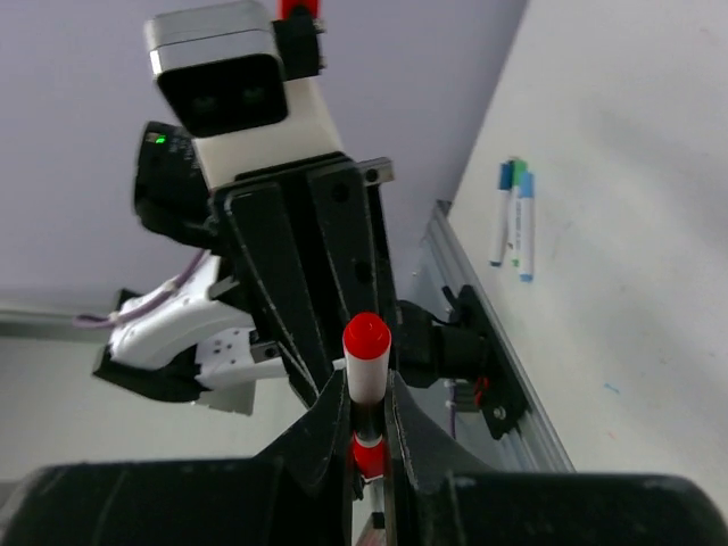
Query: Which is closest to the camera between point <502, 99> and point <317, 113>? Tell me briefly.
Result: Point <317, 113>.
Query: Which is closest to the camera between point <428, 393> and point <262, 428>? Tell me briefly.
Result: Point <428, 393>.
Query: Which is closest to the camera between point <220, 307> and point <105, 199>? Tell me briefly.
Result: Point <220, 307>.
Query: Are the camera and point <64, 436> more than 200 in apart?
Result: No
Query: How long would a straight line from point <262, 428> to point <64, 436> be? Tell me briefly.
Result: roughly 37.5 in
